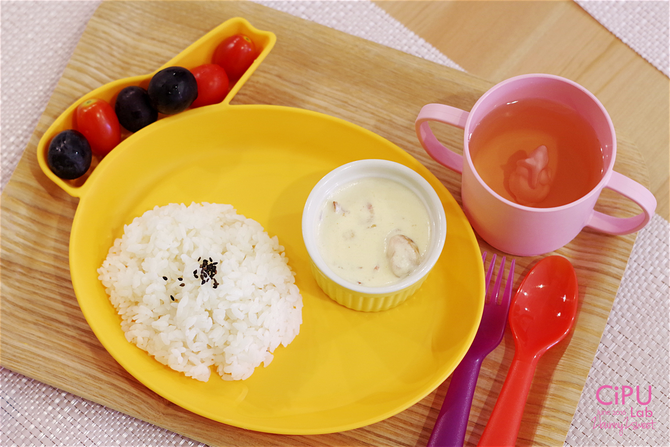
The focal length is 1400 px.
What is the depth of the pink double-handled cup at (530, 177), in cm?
74.8
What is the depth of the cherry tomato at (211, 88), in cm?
79.5
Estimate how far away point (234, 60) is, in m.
0.788
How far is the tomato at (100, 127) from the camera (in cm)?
78.5
